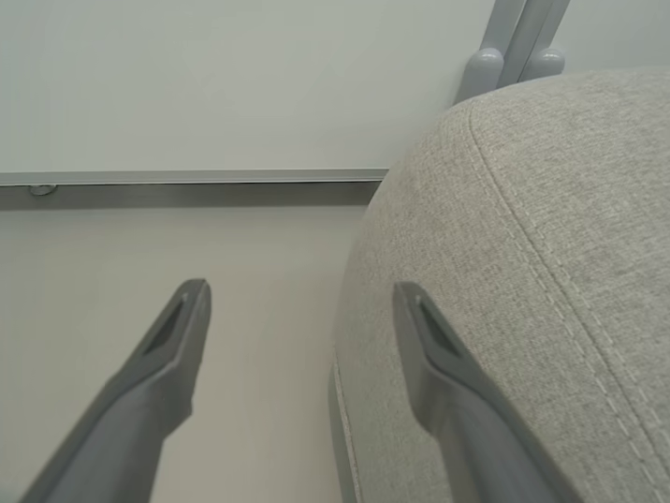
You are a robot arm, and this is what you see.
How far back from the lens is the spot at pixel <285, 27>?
444 millimetres
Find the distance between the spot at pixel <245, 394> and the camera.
450 millimetres
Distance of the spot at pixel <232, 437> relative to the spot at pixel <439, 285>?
305 millimetres
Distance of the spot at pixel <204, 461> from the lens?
404 millimetres
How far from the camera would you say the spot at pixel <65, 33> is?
412 millimetres
